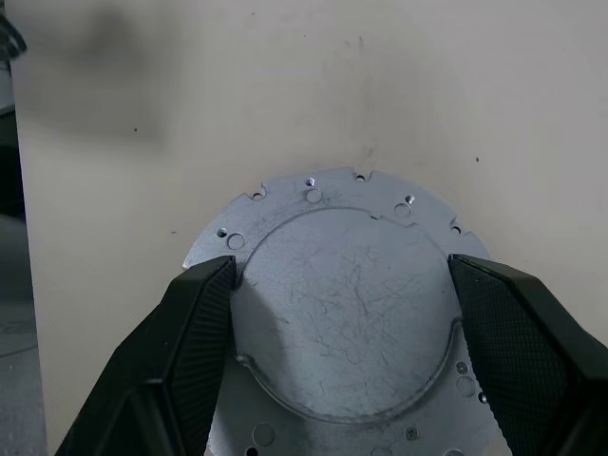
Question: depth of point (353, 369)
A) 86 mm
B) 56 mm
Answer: A

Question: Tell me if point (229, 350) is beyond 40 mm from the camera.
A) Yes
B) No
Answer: A

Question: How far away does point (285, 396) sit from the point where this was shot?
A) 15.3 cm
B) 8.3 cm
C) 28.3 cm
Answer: B

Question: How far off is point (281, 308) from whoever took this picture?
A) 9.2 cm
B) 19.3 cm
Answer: A

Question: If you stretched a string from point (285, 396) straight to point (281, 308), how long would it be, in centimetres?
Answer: 2.0 cm.

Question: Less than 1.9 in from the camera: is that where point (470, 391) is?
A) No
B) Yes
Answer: A

